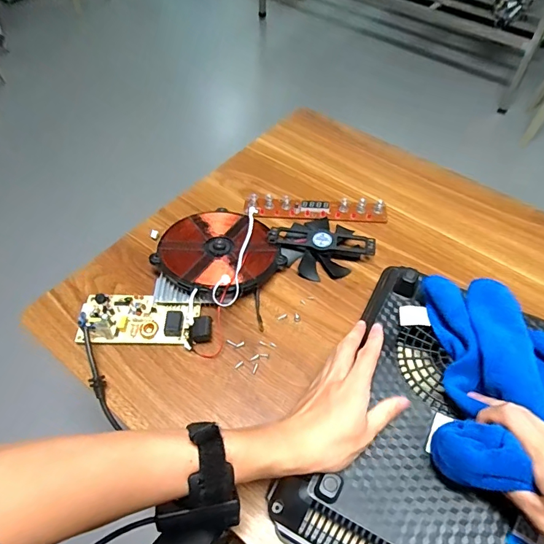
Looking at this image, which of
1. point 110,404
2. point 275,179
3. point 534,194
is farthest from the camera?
point 534,194

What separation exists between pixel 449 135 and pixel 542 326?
2.101 metres

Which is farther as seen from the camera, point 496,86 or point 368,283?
point 496,86

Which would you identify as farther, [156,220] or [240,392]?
[156,220]

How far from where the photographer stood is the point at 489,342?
40.1 cm

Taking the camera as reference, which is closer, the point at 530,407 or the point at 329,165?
the point at 530,407

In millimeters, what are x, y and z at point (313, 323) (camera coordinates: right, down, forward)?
(50, 65, 528)

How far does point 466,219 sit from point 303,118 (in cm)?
33.5

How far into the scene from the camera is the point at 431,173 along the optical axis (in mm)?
708

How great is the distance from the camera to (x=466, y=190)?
26.88 inches

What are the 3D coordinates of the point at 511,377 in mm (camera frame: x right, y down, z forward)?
(209, 93, 377)

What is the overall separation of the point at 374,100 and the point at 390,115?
136 mm

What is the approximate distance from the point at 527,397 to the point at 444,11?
2298 mm

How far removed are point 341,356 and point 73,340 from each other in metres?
0.319

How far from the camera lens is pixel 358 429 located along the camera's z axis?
0.362 metres

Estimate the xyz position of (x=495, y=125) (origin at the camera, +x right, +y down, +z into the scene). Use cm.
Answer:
(107.5, -70.1, 217.9)

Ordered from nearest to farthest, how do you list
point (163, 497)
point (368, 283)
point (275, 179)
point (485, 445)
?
point (163, 497)
point (485, 445)
point (368, 283)
point (275, 179)

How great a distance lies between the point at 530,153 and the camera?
6.884ft

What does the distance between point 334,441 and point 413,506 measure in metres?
0.088

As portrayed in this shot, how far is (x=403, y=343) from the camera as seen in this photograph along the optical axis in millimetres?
456

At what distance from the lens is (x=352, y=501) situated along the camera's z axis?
354 mm

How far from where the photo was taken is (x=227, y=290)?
0.516 meters

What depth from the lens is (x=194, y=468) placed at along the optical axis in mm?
304
